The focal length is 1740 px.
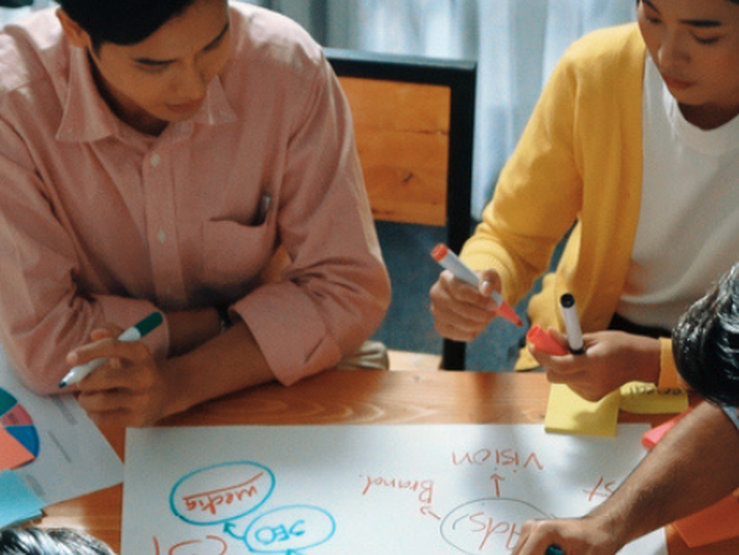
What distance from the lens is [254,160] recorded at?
201 centimetres

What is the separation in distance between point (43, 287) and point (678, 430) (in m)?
0.70

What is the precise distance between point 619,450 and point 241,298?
0.48 metres

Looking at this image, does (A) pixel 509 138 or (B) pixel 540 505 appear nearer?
(B) pixel 540 505

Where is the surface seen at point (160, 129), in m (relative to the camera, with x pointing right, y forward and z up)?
(-0.23, 2.00, 0.17)

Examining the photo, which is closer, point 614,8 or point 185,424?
point 185,424

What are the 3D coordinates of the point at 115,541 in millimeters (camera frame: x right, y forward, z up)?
(-241, 1663, -251)

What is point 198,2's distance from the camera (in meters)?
1.79

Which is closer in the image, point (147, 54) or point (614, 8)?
point (147, 54)

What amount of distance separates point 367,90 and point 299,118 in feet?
0.76

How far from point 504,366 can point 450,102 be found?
1.04 meters

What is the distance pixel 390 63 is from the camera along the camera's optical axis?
2193mm

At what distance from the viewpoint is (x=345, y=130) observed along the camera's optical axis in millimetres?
2030

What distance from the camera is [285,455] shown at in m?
1.77

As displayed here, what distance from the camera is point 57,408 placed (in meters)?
1.84

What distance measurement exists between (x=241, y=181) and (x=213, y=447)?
1.19ft

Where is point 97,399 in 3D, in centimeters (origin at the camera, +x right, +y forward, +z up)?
(-28, 181, -13)

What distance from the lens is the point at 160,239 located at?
6.63 ft

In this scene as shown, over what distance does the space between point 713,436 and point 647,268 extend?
558 mm

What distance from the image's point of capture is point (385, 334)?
3.20 m

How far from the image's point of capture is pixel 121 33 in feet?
5.83
